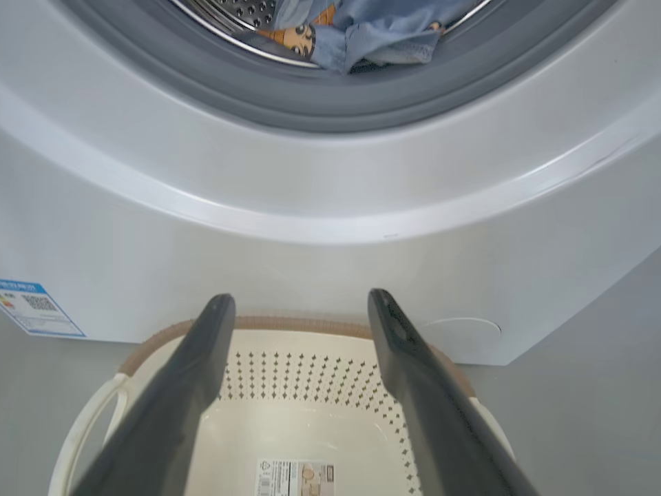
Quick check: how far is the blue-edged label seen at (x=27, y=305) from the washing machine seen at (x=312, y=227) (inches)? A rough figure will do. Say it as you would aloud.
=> Eleven inches.
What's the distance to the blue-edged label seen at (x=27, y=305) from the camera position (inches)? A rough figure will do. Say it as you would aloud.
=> Twelve inches.
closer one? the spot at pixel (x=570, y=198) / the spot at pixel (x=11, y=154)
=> The spot at pixel (x=11, y=154).
